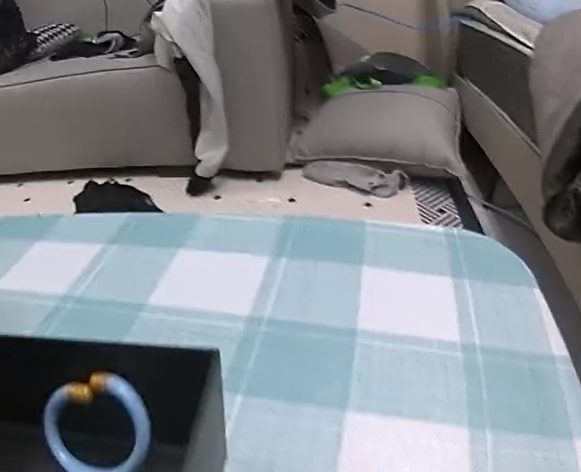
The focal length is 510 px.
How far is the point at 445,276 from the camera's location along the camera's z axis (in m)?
0.391

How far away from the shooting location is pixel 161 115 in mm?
1288

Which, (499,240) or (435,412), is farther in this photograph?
(499,240)

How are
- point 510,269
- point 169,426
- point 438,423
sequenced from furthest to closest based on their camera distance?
1. point 510,269
2. point 438,423
3. point 169,426

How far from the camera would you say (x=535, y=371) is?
30.2 cm

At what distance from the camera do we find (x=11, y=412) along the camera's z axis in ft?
0.778

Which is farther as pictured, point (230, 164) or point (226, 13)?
point (230, 164)

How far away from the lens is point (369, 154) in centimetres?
135.7

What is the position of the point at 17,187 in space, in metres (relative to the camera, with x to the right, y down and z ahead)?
(-0.836, -0.180, 1.431)

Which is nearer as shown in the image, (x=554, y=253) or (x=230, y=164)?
(x=554, y=253)

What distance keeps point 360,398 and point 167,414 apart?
11.3cm

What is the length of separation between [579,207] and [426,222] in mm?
601

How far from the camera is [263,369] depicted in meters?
0.298

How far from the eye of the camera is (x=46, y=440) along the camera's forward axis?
0.781 ft

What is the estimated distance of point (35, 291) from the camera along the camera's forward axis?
365mm

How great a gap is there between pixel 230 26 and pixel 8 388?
1.119m

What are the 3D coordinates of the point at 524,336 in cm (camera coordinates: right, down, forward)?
(16.9, 6.2, 33.1)

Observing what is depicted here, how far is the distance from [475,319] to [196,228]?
0.247 m

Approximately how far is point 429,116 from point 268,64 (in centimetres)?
46.6

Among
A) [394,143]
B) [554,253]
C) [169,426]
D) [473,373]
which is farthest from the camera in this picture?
[394,143]

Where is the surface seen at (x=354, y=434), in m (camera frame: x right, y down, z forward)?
(0.037, 0.103, 0.257)

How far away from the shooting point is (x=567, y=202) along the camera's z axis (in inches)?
25.13

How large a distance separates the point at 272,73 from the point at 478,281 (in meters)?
0.998
